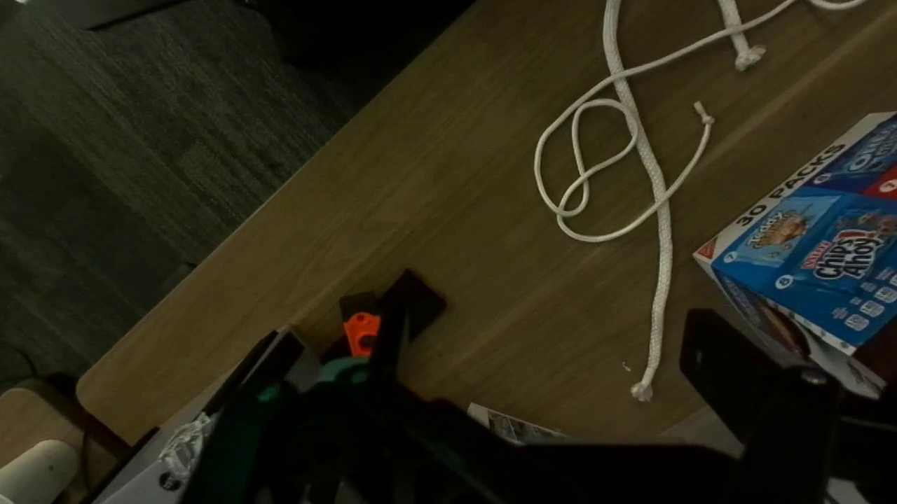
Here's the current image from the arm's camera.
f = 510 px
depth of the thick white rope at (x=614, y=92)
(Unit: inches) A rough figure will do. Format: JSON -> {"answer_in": 22}
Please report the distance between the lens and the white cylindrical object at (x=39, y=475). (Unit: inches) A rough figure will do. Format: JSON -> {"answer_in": 23}
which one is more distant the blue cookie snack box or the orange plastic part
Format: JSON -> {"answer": "orange plastic part"}
